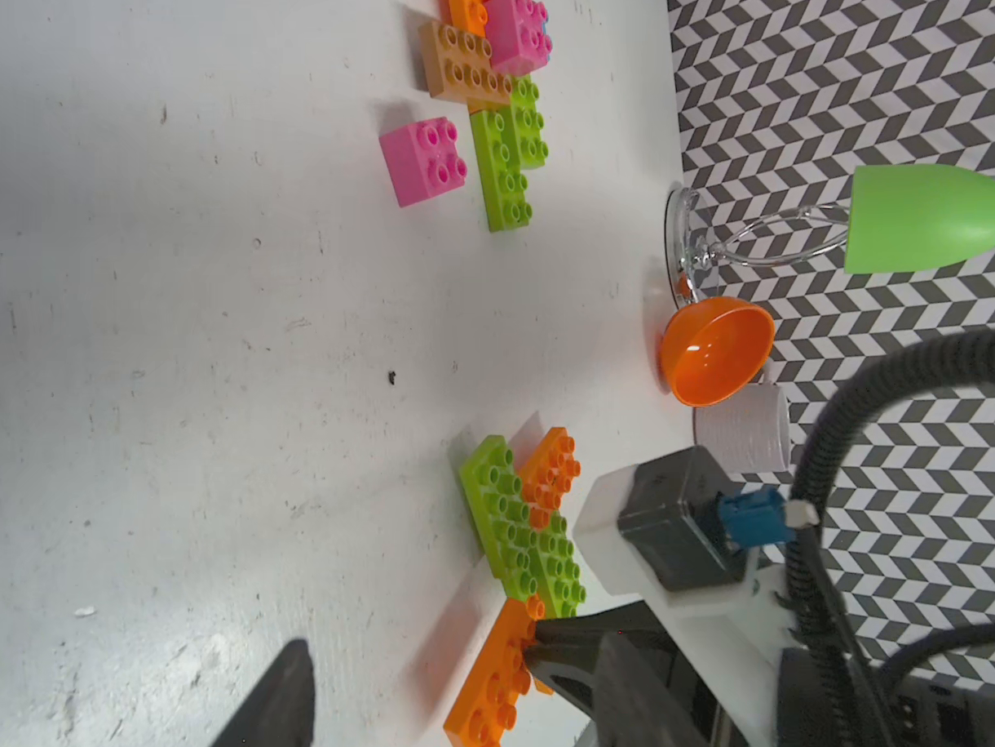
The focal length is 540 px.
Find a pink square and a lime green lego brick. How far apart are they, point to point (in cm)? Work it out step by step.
Pink square: at (427, 171), depth ≈ 25.4 cm
Lime green lego brick: at (493, 487), depth ≈ 28.2 cm
Gap in the image plane ≈ 14.8 cm
Depth gap = 28.2 − 25.4 = 2.8 cm
Distance = √(gap in the image plane² + depth gap²) = √(14.8² + 2.8²) = 15.1 cm
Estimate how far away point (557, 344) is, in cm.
38.4
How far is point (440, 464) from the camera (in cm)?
27.7
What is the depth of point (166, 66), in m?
0.18
